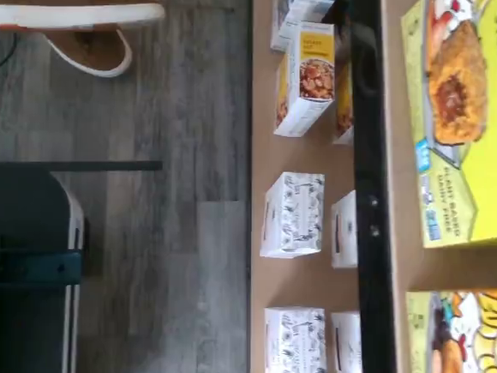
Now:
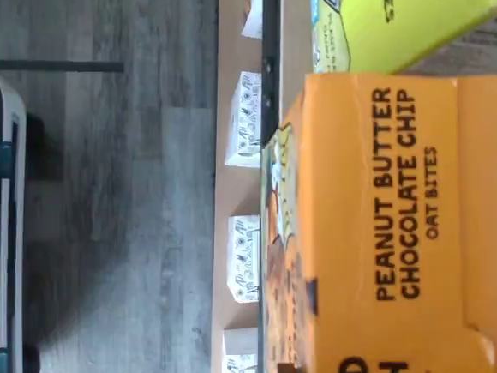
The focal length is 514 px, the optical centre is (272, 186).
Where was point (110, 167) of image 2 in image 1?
[147, 261]
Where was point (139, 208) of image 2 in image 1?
[175, 301]
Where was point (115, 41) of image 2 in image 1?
[154, 141]
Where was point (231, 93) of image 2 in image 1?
[267, 187]
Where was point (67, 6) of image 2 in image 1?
[110, 110]
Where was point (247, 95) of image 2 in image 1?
[289, 194]
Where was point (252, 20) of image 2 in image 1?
[286, 121]
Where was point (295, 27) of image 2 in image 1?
[402, 170]
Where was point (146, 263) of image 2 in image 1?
[182, 357]
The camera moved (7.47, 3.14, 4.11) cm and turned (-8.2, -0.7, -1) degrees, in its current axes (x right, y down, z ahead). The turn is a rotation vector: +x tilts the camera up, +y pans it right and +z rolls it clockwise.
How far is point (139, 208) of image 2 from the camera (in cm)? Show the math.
In image 1: (175, 301)
Lens distortion: small
Without the rotation = (175, 301) rotated by (8.2, 0.7, 1) degrees = (182, 224)
Parallax in x = 182 - 139 = 43 px
Pixels from centre = 182 - 272 = -90 px
Depth = (focal length · move right - pixels from centre · move ahead) / parallax = (514 · 7.47 - (-90) · 4.11) / 43 = (3839.58 - (-369.9)) / 43 = 4209.48 / 43 = 97.9 cm
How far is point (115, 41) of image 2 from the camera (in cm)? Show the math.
In image 1: (154, 141)
Lens distortion: small
Without the rotation = (154, 141) rotated by (8.2, 0.7, 1) degrees = (159, 64)
Parallax in x = 159 - 115 = 44 px
Pixels from centre = 159 - 272 = -113 px
Depth = (focal length · move right - pixels from centre · move ahead) / parallax = (514 · 7.47 - (-113) · 4.11) / 44 = (3839.58 - (-464.43)) / 44 = 4304.01 / 44 = 97.8 cm
